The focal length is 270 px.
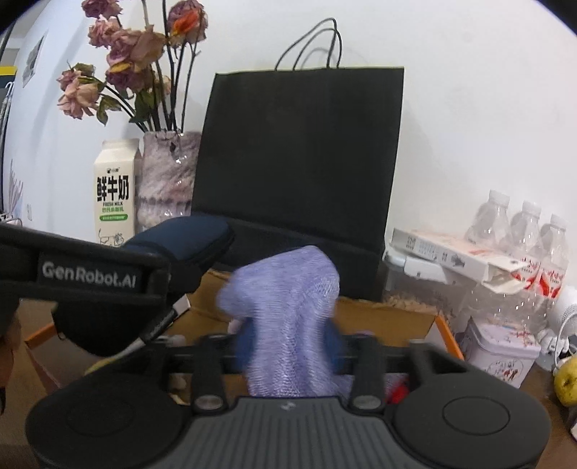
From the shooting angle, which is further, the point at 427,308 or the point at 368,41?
the point at 368,41

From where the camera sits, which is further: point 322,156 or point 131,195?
point 131,195

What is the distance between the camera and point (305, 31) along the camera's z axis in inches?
12.46

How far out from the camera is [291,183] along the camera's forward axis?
0.941ft

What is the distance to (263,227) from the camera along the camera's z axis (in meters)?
0.311

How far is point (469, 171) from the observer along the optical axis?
0.985 ft

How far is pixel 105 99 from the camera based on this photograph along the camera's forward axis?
28.9cm

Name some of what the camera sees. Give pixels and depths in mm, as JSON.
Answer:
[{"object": "pouch", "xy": [183, 239], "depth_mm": 161}, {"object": "purple knitted cloth", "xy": [288, 324], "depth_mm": 129}, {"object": "open box", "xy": [389, 318], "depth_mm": 269}]

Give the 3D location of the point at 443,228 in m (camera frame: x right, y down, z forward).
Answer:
(0.220, -0.046, 0.336)

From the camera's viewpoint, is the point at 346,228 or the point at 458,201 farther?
the point at 458,201

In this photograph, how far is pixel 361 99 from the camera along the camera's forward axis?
9.08 inches

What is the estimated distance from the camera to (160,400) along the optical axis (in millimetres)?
52

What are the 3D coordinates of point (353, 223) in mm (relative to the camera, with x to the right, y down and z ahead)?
(66, -38, 269)

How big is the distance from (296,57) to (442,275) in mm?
379

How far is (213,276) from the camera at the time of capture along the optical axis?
31.1 cm

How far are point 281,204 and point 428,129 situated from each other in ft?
0.779

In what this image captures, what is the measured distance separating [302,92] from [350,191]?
12.7 centimetres

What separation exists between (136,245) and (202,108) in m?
0.384
